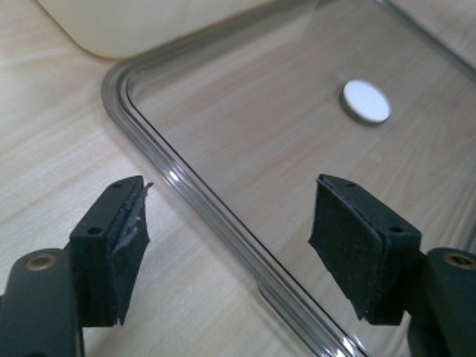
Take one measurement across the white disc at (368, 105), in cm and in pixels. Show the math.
Actual size ≈ 3.7 cm
Edge pixels: (343, 88), (387, 118)
Size in pixels = √((387 − 343)² + (118 − 88)²) = 53 px
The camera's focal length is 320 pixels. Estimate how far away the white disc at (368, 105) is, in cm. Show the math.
Depth = focal length × actual size ÷ size in pixels = 320 × 3.7 ÷ 53 = 22.3 cm
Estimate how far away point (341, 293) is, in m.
0.153
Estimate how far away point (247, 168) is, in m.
0.173
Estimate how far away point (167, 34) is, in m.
0.188
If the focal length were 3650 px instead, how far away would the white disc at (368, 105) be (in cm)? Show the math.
Depth = focal length × actual size ÷ size in pixels = 3650 × 3.7 ÷ 53 = 254.8 cm
